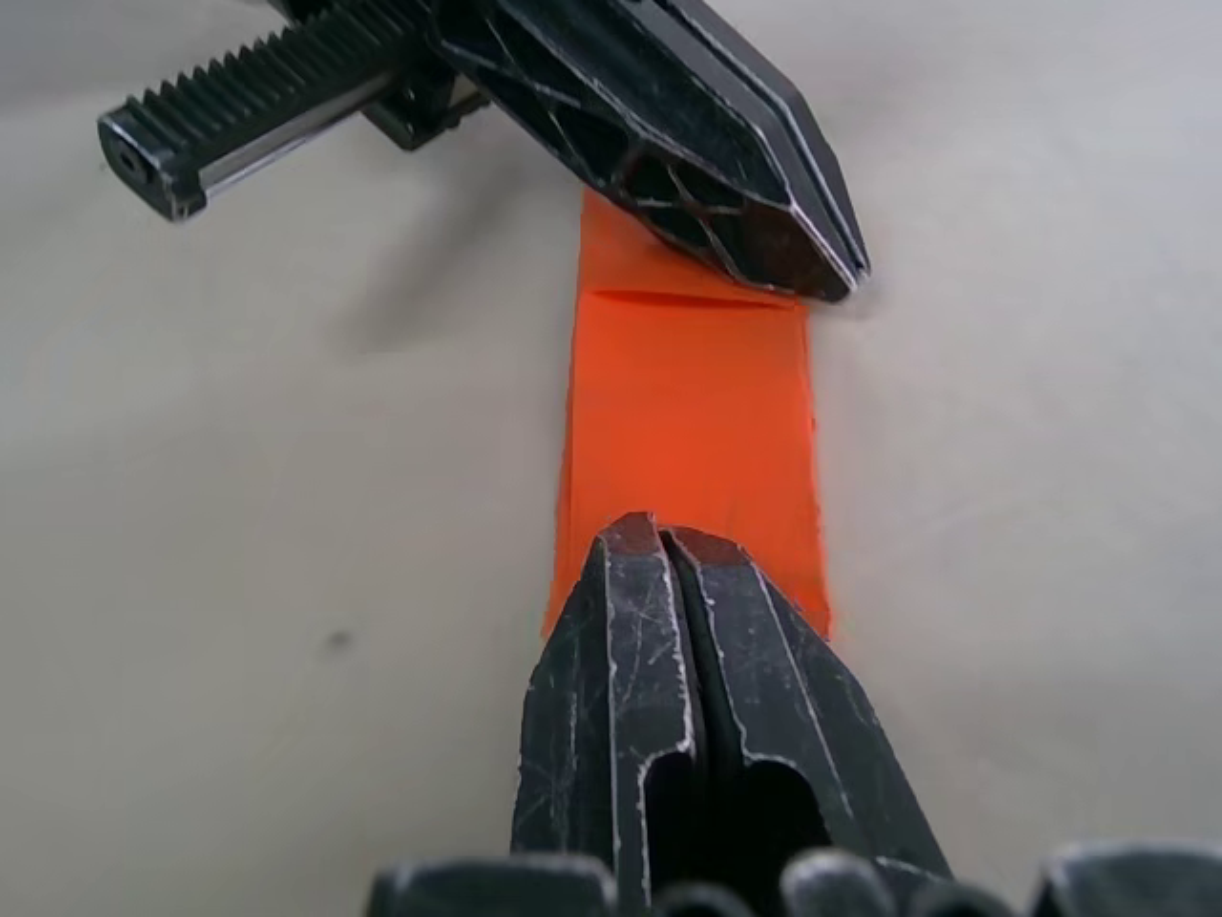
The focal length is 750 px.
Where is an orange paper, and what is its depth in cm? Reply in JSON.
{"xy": [690, 371], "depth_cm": 11.8}
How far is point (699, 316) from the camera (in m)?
0.124
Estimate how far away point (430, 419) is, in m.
0.123
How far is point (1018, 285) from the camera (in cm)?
12.3
